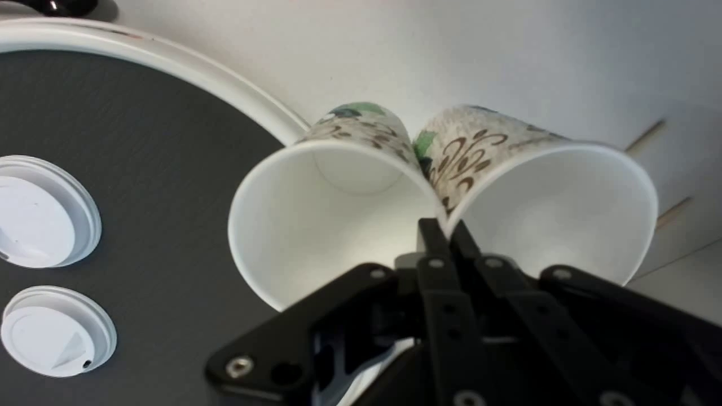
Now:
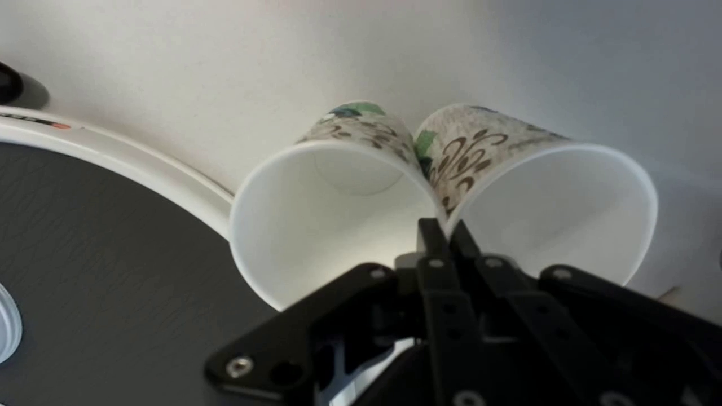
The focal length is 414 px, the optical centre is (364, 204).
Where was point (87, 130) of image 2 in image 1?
[158, 41]
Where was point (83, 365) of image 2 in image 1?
[155, 261]
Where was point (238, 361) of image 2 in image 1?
on the gripper
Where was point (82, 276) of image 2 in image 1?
[154, 179]
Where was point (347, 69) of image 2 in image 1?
out of view
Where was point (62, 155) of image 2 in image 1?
[135, 65]
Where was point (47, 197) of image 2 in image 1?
[122, 105]
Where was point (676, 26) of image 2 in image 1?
out of view
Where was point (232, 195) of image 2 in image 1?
[285, 107]
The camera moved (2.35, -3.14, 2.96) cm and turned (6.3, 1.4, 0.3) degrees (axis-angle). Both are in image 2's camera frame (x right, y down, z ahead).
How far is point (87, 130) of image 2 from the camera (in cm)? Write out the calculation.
In image 1: (158, 41)
Lens distortion: small
Corrected for the turn = (158, 41) rotated by (-6.3, -1.4, -0.3) degrees = (152, 91)
Disparity in x = 152 - 87 = 65 px
Pixels from centre = 152 - 364 = -212 px
Depth = (focal length * move right - pixels from centre * move ahead) / disparity = (414 * 2.35 - (-212) * 2.96) / 65 = (972.9 - (-627.52)) / 65 = 1600.42 / 65 = 24.6 cm
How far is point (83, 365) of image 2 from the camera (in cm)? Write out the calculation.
In image 1: (155, 261)
Lens distortion: small
Corrected for the turn = (155, 261) rotated by (-6.3, -1.4, -0.3) degrees = (138, 311)
Disparity in x = 138 - 83 = 55 px
Pixels from centre = 138 - 364 = -226 px
Depth = (focal length * move right - pixels from centre * move ahead) / disparity = (414 * 2.35 - (-226) * 2.96) / 55 = (972.9 - (-668.96)) / 55 = 1641.86 / 55 = 29.9 cm
